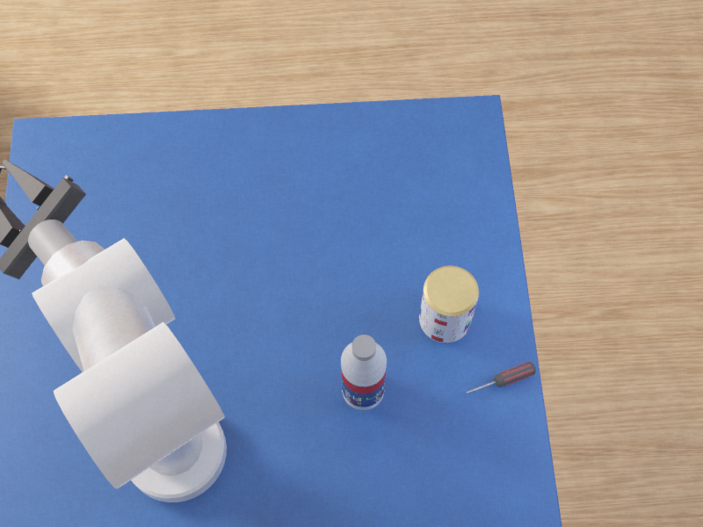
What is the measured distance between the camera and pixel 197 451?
127.4 cm

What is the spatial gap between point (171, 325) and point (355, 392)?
11.90 inches

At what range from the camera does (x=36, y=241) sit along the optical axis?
1110 mm

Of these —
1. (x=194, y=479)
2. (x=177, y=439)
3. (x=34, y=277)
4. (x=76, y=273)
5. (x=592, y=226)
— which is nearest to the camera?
(x=177, y=439)

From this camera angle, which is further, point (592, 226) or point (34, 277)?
point (592, 226)

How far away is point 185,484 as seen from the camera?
50.28 inches

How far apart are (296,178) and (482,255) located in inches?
12.18

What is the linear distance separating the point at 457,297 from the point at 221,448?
0.373m

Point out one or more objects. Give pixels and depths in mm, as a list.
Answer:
- screwdriver [510,376]: 1354 mm
- bottle [363,372]: 1230 mm

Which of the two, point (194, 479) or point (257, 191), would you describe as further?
point (257, 191)

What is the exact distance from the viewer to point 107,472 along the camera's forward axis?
0.829m

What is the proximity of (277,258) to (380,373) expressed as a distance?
0.968 feet

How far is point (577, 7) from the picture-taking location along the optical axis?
108.89 inches

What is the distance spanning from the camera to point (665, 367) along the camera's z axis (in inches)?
91.11

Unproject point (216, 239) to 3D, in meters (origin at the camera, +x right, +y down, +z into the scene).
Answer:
(-0.202, -0.036, 1.466)

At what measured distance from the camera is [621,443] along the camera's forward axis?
2.238m

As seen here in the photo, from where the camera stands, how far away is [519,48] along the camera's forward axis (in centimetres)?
270.7

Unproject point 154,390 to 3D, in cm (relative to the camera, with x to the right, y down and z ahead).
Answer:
(-16.8, 10.8, 83.3)
